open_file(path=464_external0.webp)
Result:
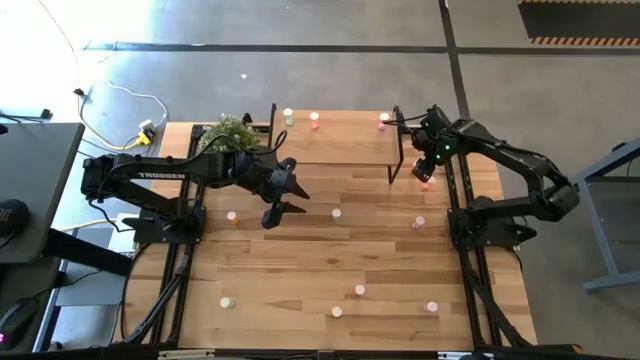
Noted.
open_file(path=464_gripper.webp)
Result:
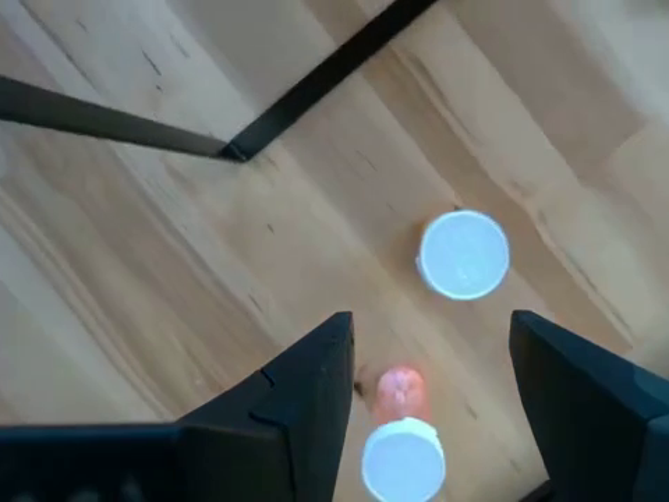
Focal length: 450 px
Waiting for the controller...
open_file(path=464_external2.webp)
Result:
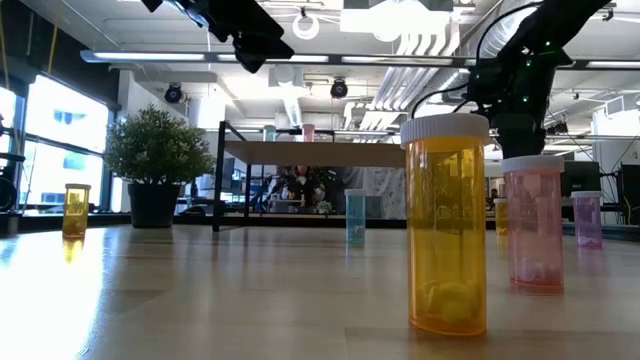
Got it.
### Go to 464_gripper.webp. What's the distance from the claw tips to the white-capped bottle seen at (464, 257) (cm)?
3.1 centimetres.

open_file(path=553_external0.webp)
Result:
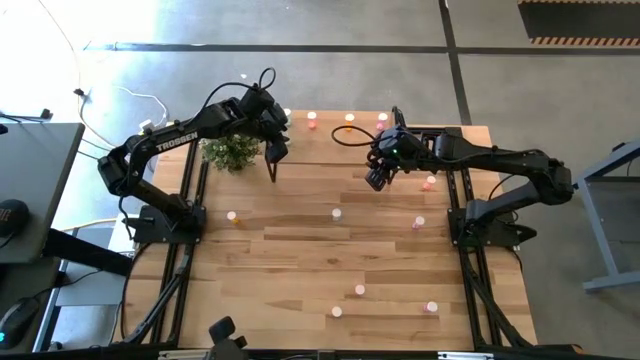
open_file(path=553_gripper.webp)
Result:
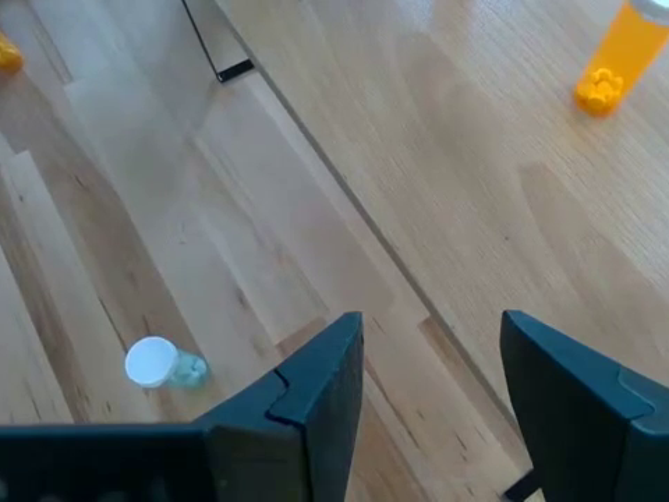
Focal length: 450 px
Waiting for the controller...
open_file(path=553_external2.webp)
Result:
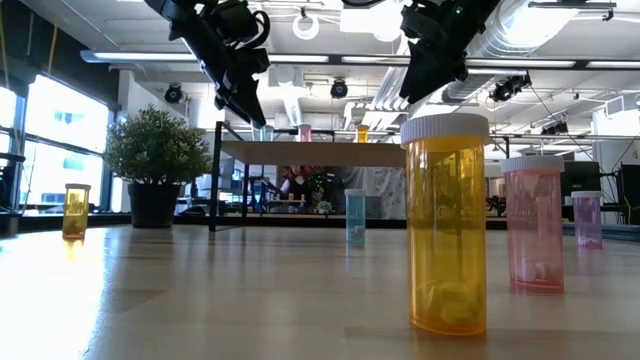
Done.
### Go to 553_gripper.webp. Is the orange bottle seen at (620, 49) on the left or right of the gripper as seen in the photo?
Right.

